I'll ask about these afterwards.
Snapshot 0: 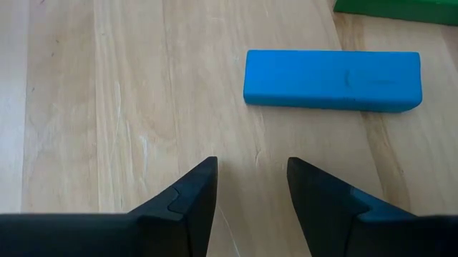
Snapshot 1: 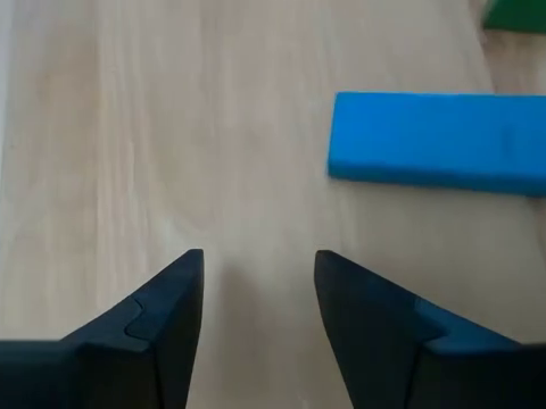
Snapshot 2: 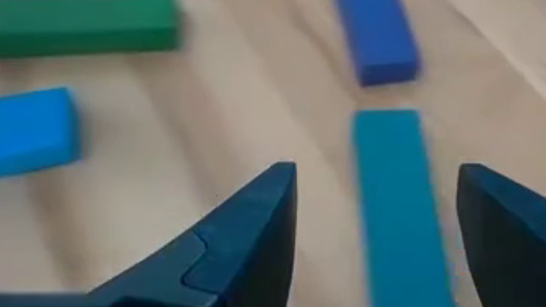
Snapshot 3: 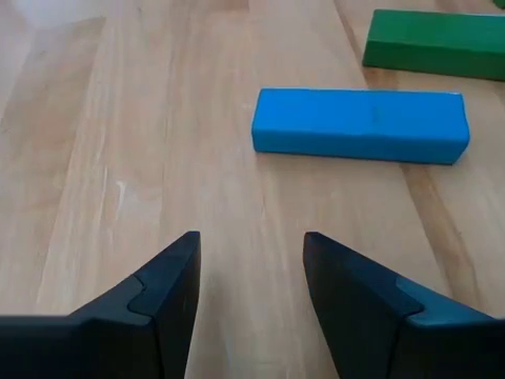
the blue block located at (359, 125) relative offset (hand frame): Right: 4 cm, up: 4 cm, forward: 3 cm.
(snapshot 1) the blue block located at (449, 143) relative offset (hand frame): Right: 5 cm, up: 4 cm, forward: 0 cm.
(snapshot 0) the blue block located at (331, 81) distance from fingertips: 5 cm.
